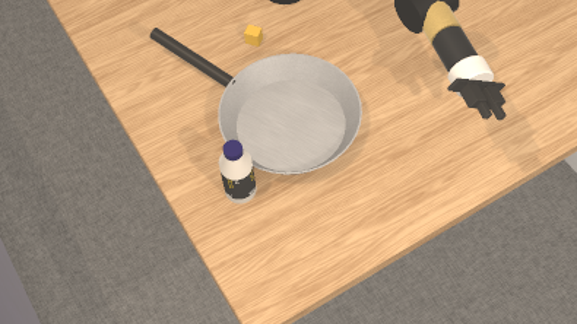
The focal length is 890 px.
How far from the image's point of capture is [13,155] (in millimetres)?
2598

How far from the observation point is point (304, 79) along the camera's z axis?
155.8 cm

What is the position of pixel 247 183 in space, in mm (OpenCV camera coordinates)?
(-64, 33, 1402)

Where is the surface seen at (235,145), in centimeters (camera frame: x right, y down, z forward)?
(-7.9, -2.6, 134.9)

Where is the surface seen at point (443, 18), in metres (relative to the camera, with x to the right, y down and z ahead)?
(0.232, -0.216, 1.319)

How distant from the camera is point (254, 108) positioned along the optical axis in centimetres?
153.5

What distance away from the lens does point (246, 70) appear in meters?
1.528

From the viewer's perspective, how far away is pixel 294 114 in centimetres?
152.5

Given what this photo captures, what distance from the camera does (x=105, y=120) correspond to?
8.673 ft

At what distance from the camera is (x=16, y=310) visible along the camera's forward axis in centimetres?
200.8

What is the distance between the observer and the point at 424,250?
2.389 m

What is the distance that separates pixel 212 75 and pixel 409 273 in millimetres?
1047

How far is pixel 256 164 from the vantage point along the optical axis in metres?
1.460
